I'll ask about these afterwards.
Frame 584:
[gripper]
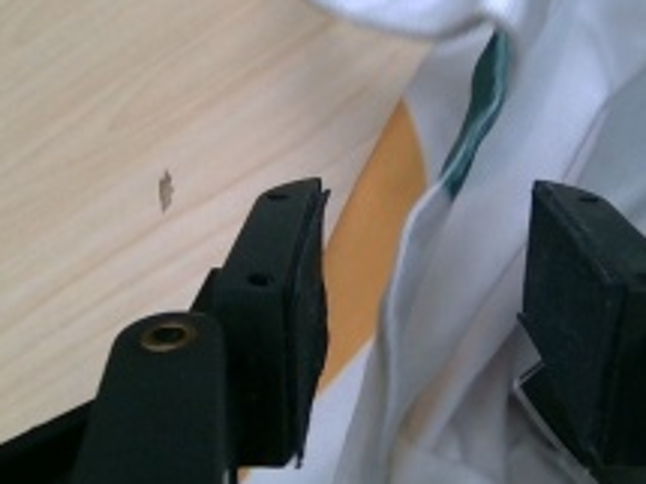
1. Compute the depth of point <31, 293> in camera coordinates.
25.7 centimeters
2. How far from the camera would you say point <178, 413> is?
6.5 centimeters
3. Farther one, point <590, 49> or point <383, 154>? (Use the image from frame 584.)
point <383, 154>
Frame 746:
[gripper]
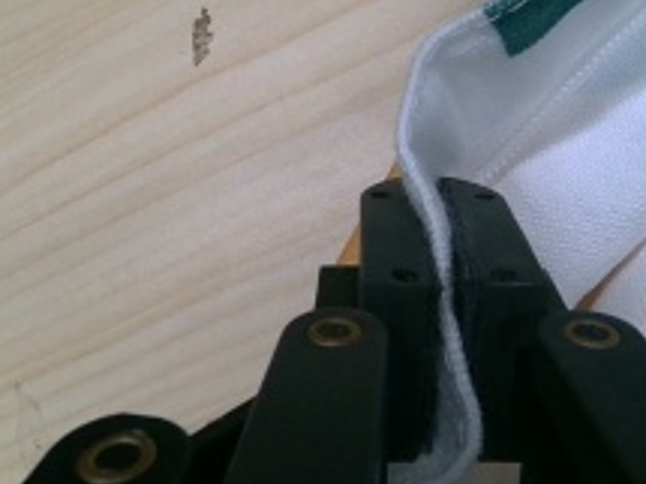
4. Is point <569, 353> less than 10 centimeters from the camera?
yes
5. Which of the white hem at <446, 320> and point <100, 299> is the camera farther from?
point <100, 299>
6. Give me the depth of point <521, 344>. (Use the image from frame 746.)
8.1 centimeters
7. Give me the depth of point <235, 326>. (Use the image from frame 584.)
8.2 centimeters
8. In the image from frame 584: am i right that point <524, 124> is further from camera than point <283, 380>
yes
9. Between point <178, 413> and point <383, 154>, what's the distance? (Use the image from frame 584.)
17.6 centimeters
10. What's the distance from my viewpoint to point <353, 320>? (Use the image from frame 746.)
7.8 centimeters
